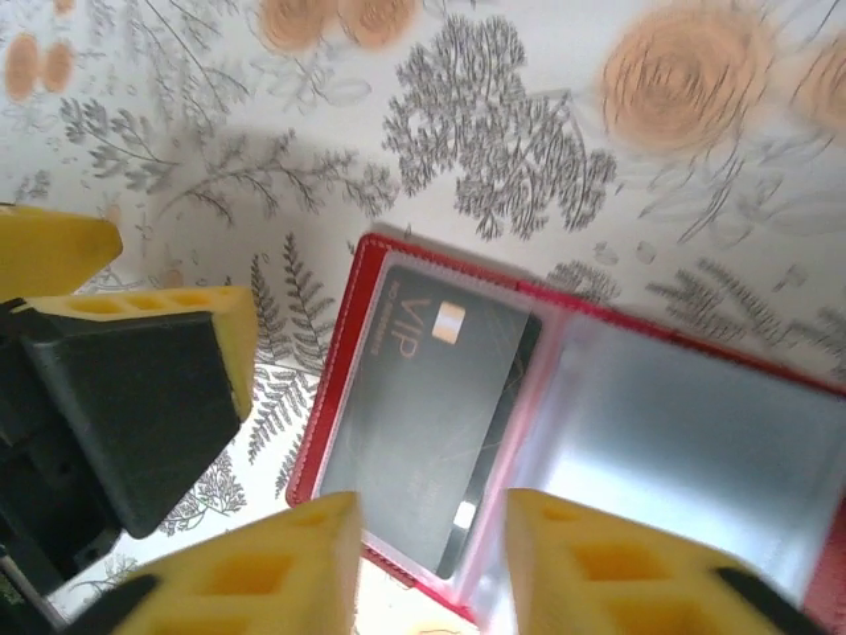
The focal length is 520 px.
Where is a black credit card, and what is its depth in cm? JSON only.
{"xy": [447, 349], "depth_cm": 15.9}
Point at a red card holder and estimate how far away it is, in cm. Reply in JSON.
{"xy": [562, 311], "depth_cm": 14.7}
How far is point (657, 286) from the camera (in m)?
0.138
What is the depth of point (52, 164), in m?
0.284
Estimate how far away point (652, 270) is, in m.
0.139
